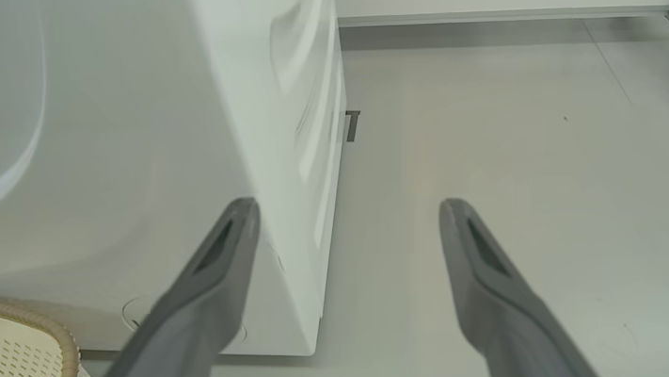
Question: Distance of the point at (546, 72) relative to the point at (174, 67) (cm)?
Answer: 69.5 cm

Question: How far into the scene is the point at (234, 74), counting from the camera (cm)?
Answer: 22.8 cm

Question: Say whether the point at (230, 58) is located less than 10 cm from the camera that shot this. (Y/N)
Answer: N

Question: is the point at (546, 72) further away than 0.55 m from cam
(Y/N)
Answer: Y

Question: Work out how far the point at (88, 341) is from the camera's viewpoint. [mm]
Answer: 422 mm

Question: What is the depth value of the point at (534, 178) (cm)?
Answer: 58.9 cm

